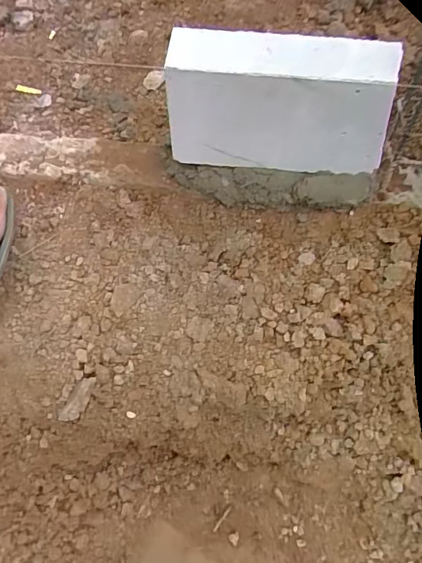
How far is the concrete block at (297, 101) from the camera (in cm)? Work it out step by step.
Endpoints: (165, 90), (392, 107)
Real size ≈ 37.6 cm
Size in the image = √((392 - 165)² + (107 - 90)²) = 228 px
Focal length ≈ 450 px
Depth = focal length × real size / size in the image = 450 × 37.6 / 228 = 74.2 cm
